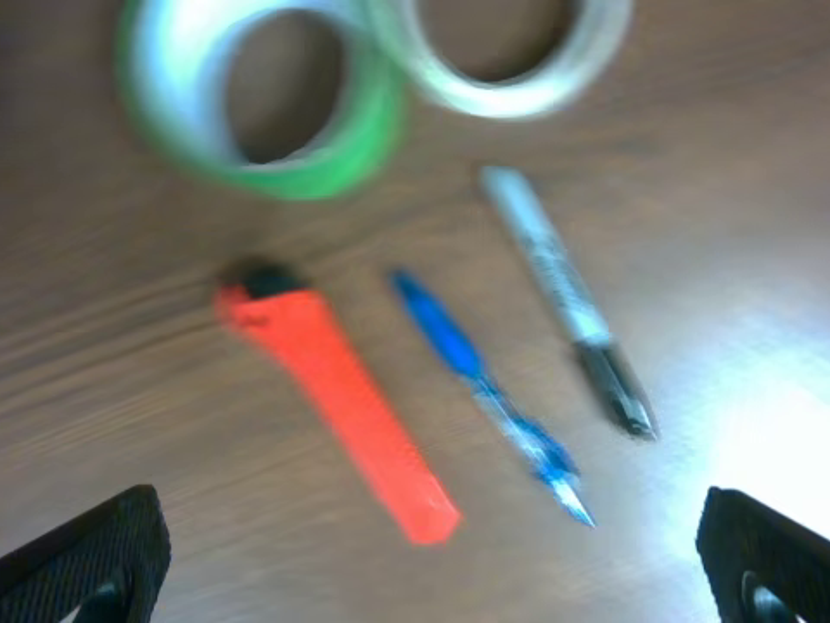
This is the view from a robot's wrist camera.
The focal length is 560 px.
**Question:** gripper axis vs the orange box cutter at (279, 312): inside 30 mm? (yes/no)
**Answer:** no

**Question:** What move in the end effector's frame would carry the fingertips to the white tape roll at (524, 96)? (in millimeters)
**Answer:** 35 mm to the right, 55 mm up, 178 mm forward

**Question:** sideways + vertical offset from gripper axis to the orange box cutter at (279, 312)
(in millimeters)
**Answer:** 69 mm to the left, 30 mm down

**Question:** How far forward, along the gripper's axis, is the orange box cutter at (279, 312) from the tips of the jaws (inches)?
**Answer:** about 5.8 in

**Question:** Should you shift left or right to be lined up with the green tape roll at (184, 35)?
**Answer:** left

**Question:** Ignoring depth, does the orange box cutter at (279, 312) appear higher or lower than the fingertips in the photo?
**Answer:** higher

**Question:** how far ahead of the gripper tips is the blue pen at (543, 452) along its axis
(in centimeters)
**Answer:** about 13.5 cm

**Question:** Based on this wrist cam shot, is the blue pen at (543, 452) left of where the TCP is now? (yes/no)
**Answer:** no

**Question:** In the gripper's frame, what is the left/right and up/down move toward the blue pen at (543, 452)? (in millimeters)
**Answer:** 48 mm to the right, 95 mm down

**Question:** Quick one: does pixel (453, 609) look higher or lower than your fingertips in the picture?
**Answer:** lower

